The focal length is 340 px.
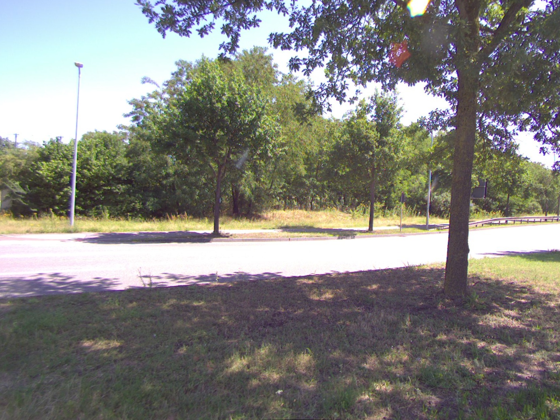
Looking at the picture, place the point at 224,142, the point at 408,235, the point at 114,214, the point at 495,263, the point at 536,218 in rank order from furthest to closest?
the point at 536,218, the point at 114,214, the point at 408,235, the point at 224,142, the point at 495,263

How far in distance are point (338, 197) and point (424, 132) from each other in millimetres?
41960

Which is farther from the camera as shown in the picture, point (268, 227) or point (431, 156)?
point (268, 227)

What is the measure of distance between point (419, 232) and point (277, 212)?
12.4m

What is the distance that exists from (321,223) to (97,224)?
47.9 ft

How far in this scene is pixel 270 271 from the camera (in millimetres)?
8185

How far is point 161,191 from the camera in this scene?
26.2 metres

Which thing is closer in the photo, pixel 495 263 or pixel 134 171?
pixel 495 263

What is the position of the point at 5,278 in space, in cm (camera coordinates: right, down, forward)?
(-541, 130, 716)

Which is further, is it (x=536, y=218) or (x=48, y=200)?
(x=536, y=218)

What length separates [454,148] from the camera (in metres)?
5.13

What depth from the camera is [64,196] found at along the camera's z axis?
23.3 m

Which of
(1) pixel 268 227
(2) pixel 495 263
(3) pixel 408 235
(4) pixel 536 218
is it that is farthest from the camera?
(4) pixel 536 218

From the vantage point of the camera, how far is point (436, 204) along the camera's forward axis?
41.5m

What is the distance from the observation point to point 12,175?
2455cm

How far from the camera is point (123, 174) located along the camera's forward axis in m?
25.3

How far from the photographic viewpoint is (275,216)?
25.8 meters

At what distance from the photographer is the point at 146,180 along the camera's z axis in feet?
87.4

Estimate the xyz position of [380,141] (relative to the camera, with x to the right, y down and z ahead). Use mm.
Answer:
(6625, -4297, 22200)

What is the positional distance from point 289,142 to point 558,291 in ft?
74.3

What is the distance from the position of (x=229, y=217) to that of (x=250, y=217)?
16.6 ft

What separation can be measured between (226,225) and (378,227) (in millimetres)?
11009

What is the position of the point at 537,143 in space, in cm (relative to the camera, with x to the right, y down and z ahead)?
(468, -117, 599)
